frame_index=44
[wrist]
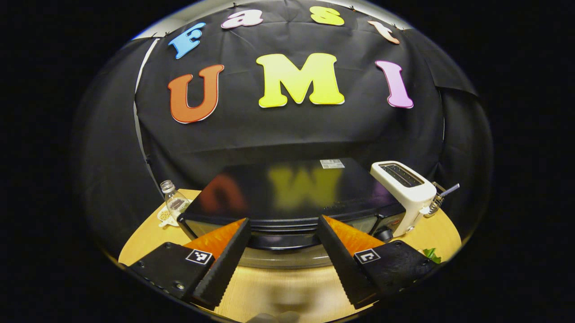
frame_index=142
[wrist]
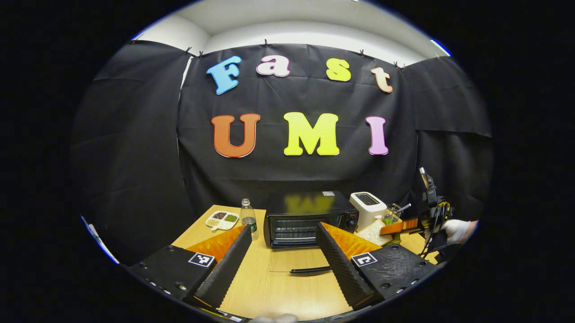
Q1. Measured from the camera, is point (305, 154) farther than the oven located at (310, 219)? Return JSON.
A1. {"value": true}

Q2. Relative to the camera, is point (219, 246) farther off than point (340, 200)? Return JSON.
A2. {"value": false}

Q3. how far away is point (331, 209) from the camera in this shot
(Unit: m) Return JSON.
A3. {"value_m": 0.44}

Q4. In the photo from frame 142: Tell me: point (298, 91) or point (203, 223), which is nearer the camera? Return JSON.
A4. {"value": "point (203, 223)"}

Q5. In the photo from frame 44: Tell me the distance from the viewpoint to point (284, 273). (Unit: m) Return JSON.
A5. {"value_m": 0.20}

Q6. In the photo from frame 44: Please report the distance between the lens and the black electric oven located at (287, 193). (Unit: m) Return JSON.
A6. {"value_m": 0.20}

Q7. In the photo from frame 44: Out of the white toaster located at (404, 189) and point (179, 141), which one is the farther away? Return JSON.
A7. {"value": "point (179, 141)"}

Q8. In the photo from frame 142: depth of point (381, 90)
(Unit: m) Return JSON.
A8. {"value_m": 0.76}

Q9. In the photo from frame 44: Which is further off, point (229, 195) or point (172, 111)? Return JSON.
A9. {"value": "point (172, 111)"}

